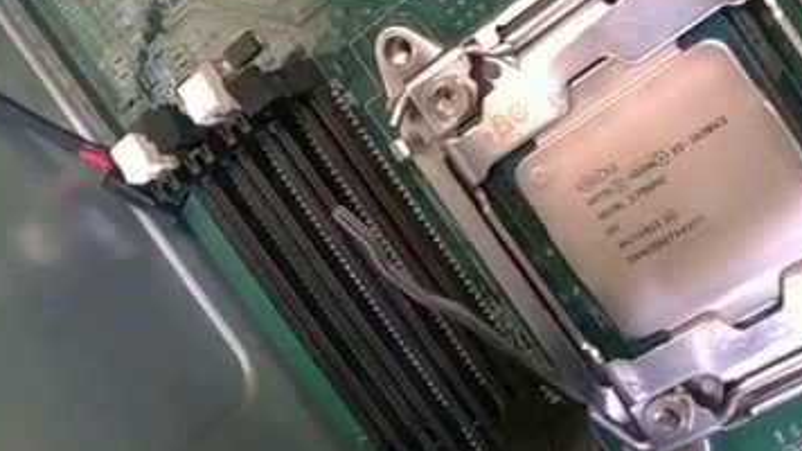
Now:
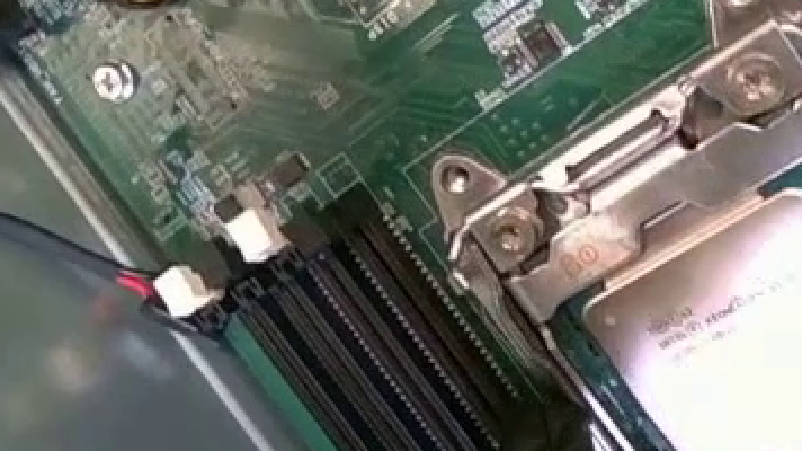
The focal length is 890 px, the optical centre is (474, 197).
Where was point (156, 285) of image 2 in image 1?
[113, 153]
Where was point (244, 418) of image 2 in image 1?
[201, 295]
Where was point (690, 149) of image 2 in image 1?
[612, 4]
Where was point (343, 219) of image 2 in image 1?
[288, 82]
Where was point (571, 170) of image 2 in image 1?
[501, 30]
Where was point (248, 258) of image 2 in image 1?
[197, 121]
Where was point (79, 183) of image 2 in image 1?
[48, 67]
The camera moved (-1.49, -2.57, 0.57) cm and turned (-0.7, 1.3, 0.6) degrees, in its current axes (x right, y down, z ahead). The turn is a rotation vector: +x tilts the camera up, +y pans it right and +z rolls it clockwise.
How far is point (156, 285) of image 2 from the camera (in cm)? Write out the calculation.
Match in image 1: (113, 153)
Lens distortion: small
With the camera's turn undone = (113, 153) rotated by (0.7, -1.3, -0.6) degrees = (89, 146)
Shift in y = 146 − 285 = -139 px
Pixels from centre = 146 − 197 = -51 px
Depth = (focal length × move down − pixels from centre × move ahead) ÷ shift = (890 × (-2.57) − (-51) × 0.57) ÷ (-139) = (-2287.3 − (-29.07)) ÷ (-139) = -2258.23 ÷ (-139) = 16.2 cm
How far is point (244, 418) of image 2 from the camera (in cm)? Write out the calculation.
Match in image 1: (201, 295)
Lens distortion: small
With the camera's turn undone = (201, 295) rotated by (0.7, -1.3, -0.6) degrees = (180, 288)
Shift in y = 288 − 418 = -130 px
Pixels from centre = 288 − 197 = 91 px
Depth = (focal length × move down − pixels from centre × move ahead) ÷ shift = (890 × (-2.57) − 91 × 0.57) ÷ (-130) = (-2287.3 − 51.87) ÷ (-130) = -2339.17 ÷ (-130) = 18.0 cm
